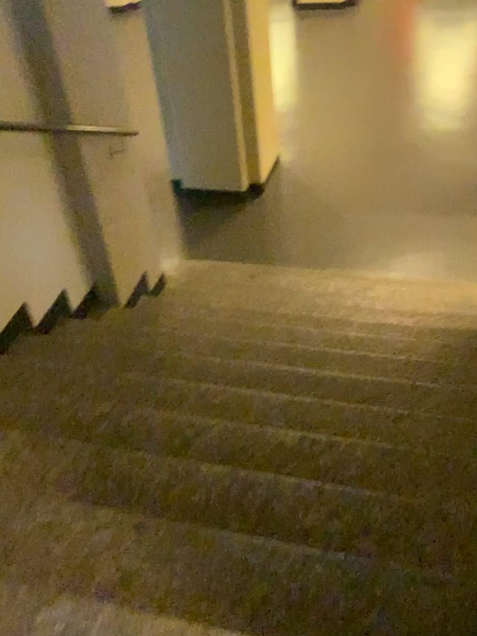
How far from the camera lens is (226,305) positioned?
13.7 ft

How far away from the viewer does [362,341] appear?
11.7 feet

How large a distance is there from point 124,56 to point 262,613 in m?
3.01

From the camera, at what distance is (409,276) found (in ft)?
16.5

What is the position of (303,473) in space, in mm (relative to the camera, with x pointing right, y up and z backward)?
(185, -443, -2194)

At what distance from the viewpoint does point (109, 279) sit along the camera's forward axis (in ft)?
13.4

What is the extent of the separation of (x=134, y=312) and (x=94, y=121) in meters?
0.97

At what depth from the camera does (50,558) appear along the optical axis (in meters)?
1.70

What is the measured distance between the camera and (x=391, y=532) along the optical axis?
1845mm

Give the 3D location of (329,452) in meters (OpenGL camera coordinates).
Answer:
(0.28, -0.41, -2.35)

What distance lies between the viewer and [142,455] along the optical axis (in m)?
2.28

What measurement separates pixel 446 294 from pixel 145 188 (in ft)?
6.11

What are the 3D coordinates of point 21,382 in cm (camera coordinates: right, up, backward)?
(-80, -24, -283)

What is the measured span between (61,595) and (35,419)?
100 cm

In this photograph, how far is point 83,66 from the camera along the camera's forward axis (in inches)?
138

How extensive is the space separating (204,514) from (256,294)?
100 inches

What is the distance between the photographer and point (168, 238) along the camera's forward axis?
15.6 feet
